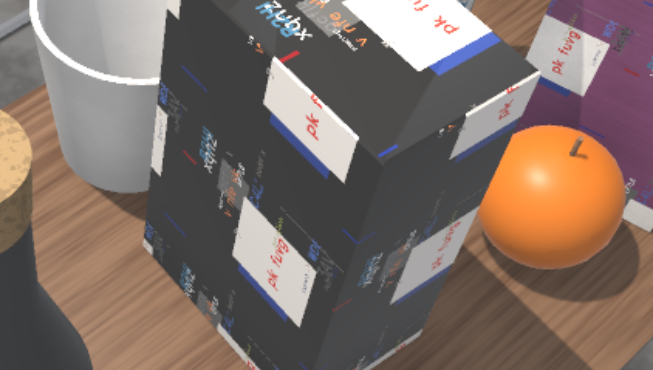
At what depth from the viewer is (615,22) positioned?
507 millimetres

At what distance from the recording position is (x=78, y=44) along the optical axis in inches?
20.88

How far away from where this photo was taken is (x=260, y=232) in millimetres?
431

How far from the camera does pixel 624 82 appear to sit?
524mm

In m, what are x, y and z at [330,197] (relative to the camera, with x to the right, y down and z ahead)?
(0.001, 0.004, 0.385)

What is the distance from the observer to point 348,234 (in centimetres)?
38.7

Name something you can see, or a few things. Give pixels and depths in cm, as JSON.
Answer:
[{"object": "box", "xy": [321, 143], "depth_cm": 37.6}]

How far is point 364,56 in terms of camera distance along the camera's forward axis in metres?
0.382

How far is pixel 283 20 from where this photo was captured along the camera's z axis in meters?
0.386

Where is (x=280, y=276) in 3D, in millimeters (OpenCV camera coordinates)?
(-16, 33, 434)

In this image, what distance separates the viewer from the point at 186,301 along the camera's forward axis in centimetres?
50.3
